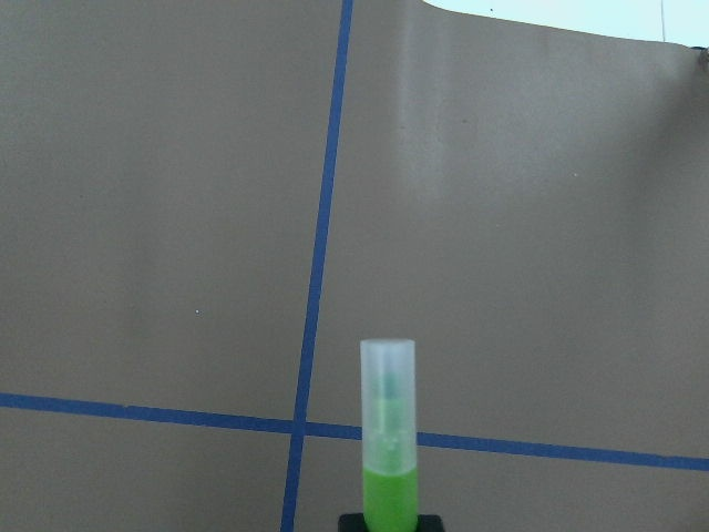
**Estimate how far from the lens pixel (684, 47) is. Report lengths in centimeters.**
The camera is 51.5 cm from pixel (684, 47).

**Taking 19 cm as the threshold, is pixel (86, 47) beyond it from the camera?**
yes

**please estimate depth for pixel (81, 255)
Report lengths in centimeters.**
It's about 41.8 cm away.

